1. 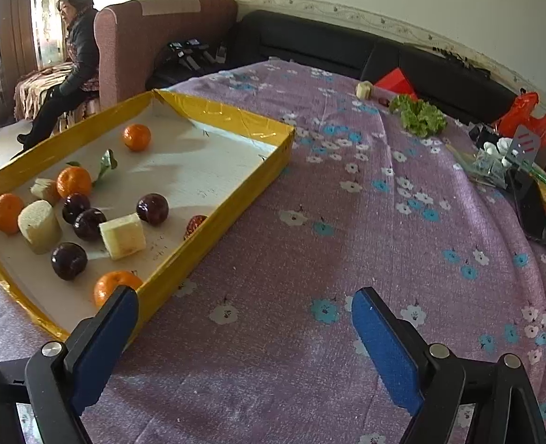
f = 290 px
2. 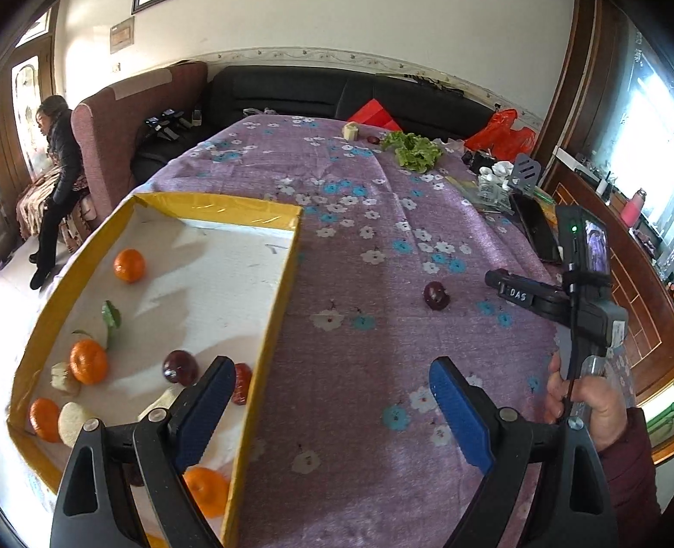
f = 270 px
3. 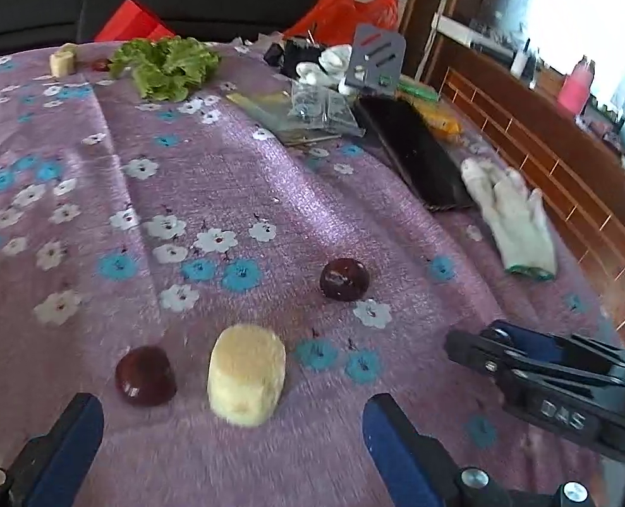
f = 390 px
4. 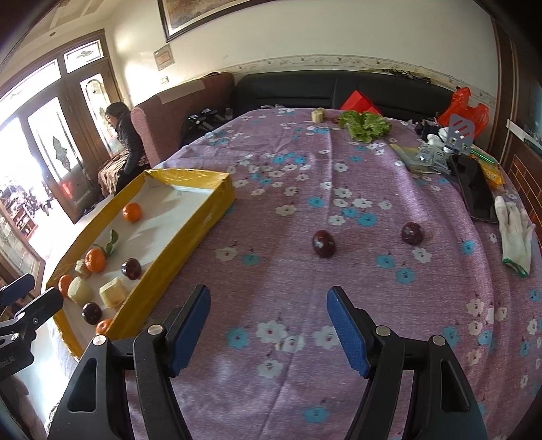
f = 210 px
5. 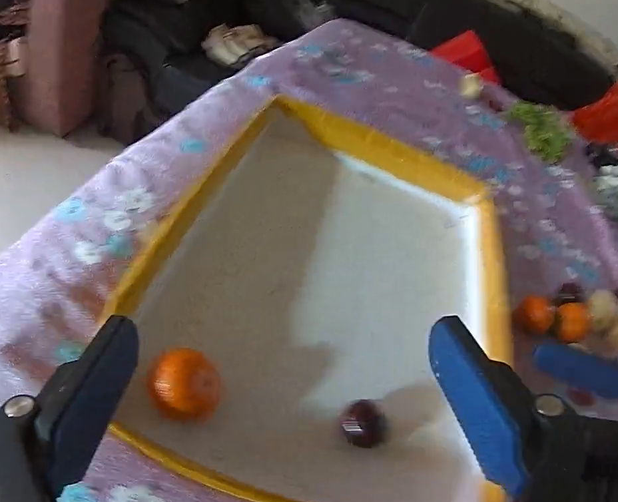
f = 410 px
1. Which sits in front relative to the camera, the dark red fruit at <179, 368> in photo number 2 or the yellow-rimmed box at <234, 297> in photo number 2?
The dark red fruit
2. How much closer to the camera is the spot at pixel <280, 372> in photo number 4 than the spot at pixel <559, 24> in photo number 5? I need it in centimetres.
121.7 centimeters
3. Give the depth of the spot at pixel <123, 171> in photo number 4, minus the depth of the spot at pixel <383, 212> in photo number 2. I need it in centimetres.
105.6 centimeters
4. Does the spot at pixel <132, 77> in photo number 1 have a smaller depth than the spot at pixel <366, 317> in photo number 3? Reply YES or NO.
NO
